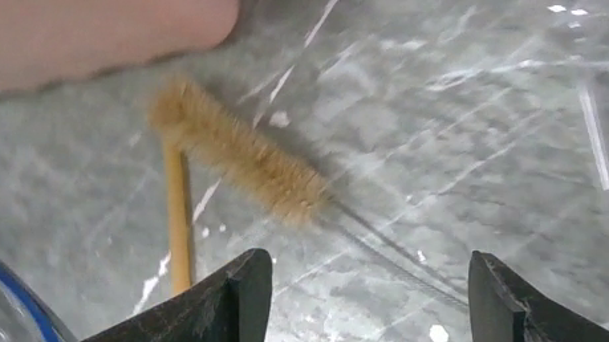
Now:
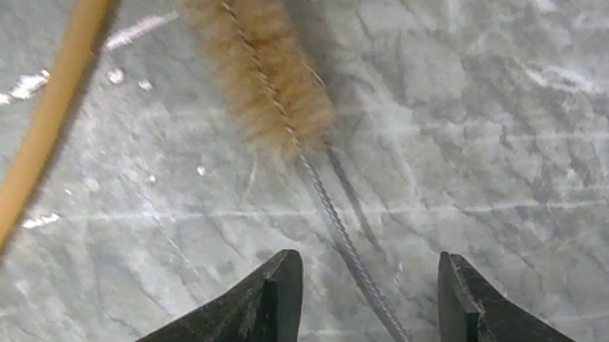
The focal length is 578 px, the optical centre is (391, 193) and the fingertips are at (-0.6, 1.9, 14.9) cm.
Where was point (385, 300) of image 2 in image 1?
[422, 279]
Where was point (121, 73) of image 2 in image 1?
[207, 229]
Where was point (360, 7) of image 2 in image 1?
[314, 113]
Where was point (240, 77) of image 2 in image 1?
[259, 188]
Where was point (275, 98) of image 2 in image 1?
[285, 189]
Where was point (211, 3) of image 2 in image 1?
[226, 157]
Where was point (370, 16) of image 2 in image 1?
[322, 114]
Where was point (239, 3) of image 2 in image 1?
[240, 149]
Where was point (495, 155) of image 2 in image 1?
[438, 148]
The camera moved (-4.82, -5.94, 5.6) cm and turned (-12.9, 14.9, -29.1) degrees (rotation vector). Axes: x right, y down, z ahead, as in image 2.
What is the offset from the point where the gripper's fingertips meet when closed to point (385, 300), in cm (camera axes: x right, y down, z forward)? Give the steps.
Match in image 1: (422, 279)
Lens distortion: small
Corrected for the turn = (422, 279) rotated by (12.9, -14.9, 29.1) degrees = (262, 119)
Parallax in y = 119 - 300 = -181 px
Pixels from centre = 119 - 193 = -74 px
Depth = (focal length × move down - pixels from centre × move ahead) / parallax = (578 × (-5.94) - (-74) × 5.6) / (-181) = (-3433.32 - (-414.4)) / (-181) = -3018.92 / (-181) = 16.7 cm
Right of the camera = (x - centre x) × depth / focal length = (385 - 391) × 16.7 / 578 = -0.2 cm
Down from the camera = (y - centre y) × depth / focal length = (300 - 193) × 16.7 / 578 = 3.1 cm
Offset = (right, down, depth) - fingertips = (-0.2, 3.1, 16.7) - (-0.6, 1.9, 14.9) = (0.4, 1.2, 1.8) cm
Would the fingertips close on that exact spot? no
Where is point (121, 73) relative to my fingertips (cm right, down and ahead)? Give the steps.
Match in image 1: (207, 229)
Lens distortion: small
Corrected for the turn = (207, 229) rotated by (12.9, -14.9, 29.1) degrees = (62, -53)
Parallax in y = -53 - 73 = -126 px
Pixels from centre = -53 - 193 = -246 px
Depth = (focal length × move down - pixels from centre × move ahead) / parallax = (578 × (-5.94) - (-246) × 5.6) / (-126) = (-3433.32 - (-1377.6)) / (-126) = -2055.72 / (-126) = 16.3 cm
Right of the camera = (x - centre x) × depth / focal length = (121 - 391) × 16.3 / 578 = -7.6 cm
Down from the camera = (y - centre y) × depth / focal length = (73 - 193) × 16.3 / 578 = -3.4 cm
Offset = (right, down, depth) - fingertips = (-7.6, -3.4, 16.3) - (-0.6, 1.9, 14.9) = (-7.0, -5.3, 1.4) cm
Would the fingertips close on that exact spot? no
